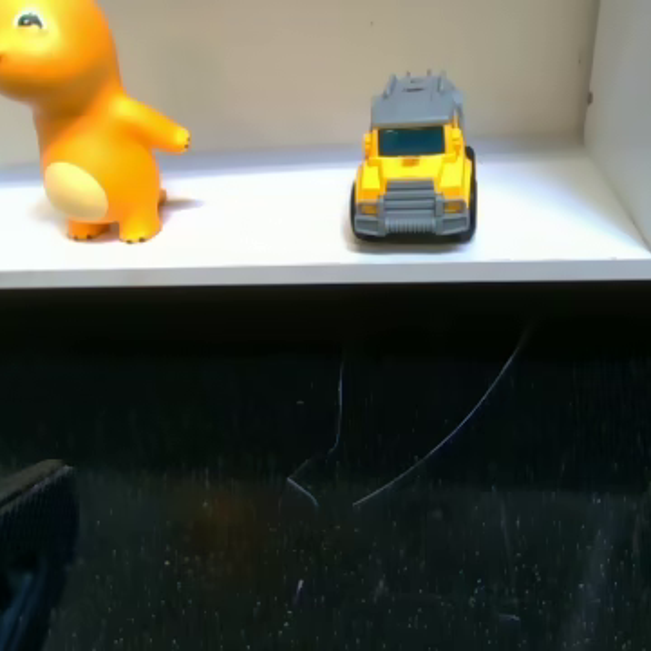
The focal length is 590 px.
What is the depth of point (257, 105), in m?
0.461
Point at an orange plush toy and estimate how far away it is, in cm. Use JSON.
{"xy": [47, 62], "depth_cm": 28.9}
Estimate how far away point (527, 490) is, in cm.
28.5
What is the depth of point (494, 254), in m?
0.297
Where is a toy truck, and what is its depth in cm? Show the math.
Pixel: (415, 188)
Edge pixels: (413, 76), (413, 237)
Apparent size = 237 - 76 = 161 px
True size ~ 8.1 cm
Depth = focal length * true size / apparent size = 590 * 8.1 / 161 = 29.7 cm
